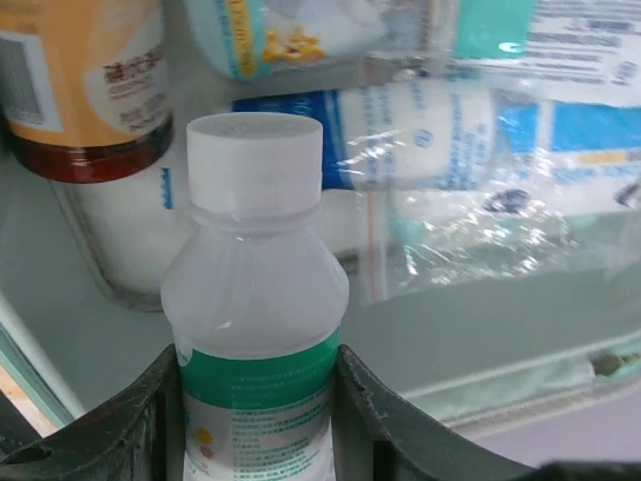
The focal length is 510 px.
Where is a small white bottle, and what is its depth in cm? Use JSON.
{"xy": [256, 282], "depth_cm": 10.4}
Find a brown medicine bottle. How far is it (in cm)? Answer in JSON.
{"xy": [72, 52], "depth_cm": 10.8}
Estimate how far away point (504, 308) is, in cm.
23.5
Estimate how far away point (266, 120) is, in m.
0.111
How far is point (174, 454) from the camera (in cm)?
7.4
